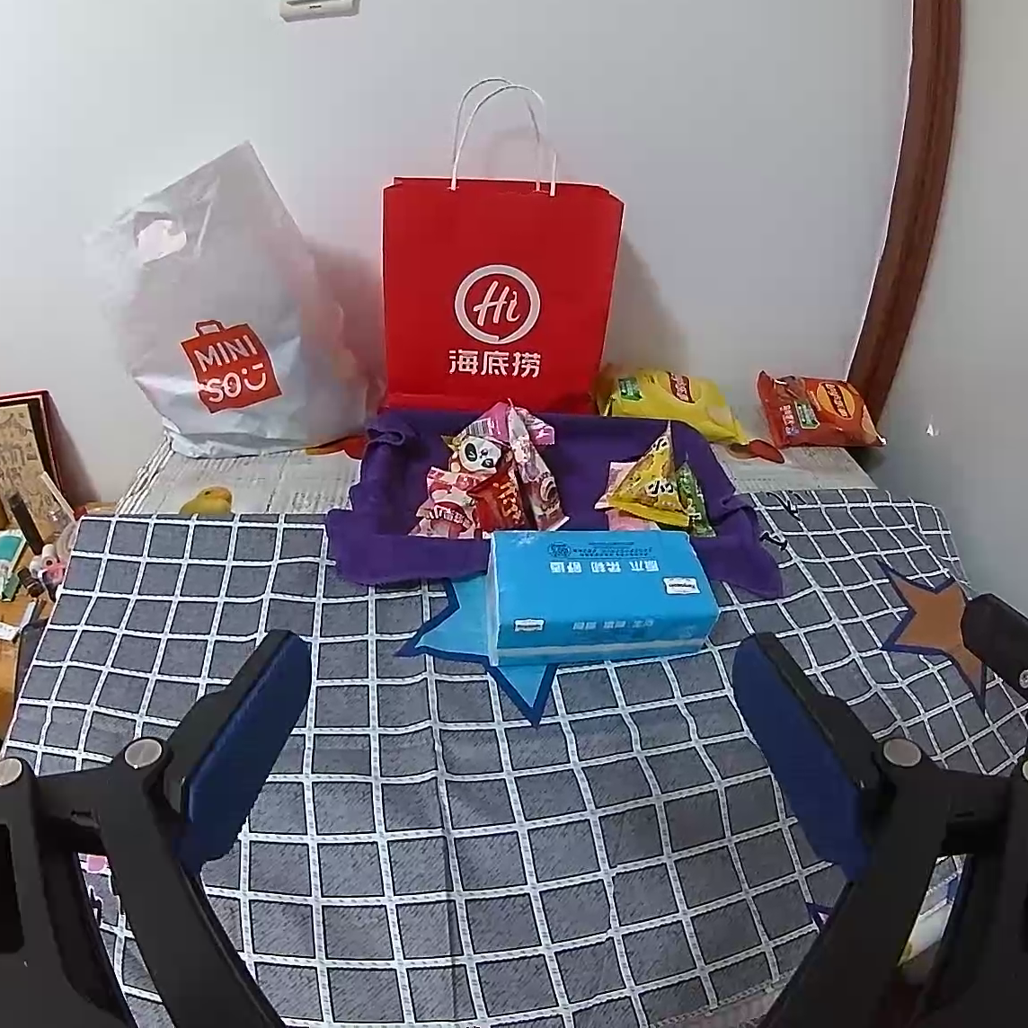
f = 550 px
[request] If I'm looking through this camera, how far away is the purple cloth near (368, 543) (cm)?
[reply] That's 40.8 cm.
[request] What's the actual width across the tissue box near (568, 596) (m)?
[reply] My estimate is 0.093 m.
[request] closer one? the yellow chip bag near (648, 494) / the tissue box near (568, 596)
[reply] The tissue box.
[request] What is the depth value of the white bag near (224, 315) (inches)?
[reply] 17.3 in, roughly.
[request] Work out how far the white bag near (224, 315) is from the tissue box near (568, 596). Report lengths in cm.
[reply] My estimate is 38.8 cm.
